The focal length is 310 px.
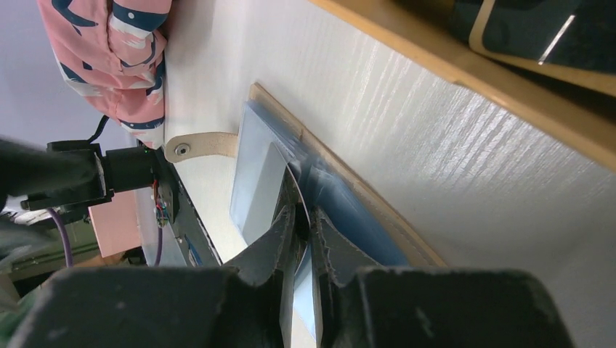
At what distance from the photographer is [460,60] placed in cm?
5.4

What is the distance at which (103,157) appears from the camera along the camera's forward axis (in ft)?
1.38

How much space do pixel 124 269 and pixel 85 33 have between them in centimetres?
28.7

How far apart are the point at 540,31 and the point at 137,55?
10.95 inches

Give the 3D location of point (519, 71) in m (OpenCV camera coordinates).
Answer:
(0.039, -0.019, 0.058)

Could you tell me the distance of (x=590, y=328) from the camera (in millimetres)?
77

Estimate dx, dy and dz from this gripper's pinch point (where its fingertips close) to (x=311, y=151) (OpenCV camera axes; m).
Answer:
(0.004, -0.028, 0.001)

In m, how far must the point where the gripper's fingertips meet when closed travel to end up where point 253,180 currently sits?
0.05

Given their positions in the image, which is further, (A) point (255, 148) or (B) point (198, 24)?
(B) point (198, 24)

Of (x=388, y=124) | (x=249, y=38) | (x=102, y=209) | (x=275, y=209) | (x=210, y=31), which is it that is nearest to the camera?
(x=388, y=124)

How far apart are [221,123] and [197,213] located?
0.16 metres

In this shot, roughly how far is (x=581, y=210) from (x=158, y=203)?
512 millimetres

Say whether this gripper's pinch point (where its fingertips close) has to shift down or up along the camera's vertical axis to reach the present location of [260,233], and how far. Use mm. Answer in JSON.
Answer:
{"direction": "down", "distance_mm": 19}

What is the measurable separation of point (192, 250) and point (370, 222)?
1.074 ft

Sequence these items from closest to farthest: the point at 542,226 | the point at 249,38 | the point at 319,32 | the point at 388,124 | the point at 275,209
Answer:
the point at 542,226, the point at 388,124, the point at 319,32, the point at 275,209, the point at 249,38

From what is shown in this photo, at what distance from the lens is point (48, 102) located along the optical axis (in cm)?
61.2

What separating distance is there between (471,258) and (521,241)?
1.7 cm

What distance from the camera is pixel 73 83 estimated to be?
1.158ft

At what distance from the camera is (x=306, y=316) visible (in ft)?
0.58

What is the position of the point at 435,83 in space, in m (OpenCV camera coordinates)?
(0.040, -0.029, 0.098)

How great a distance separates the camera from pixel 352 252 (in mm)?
89

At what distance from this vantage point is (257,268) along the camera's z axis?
0.247 feet

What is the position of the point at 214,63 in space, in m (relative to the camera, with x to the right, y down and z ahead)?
(-0.070, -0.085, 0.238)

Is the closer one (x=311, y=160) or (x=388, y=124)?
(x=388, y=124)

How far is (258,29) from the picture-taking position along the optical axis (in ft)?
0.59

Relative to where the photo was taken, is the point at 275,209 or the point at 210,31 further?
the point at 210,31

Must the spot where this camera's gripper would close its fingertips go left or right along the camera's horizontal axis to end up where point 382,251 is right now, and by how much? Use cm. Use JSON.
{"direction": "right", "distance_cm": 3.0}
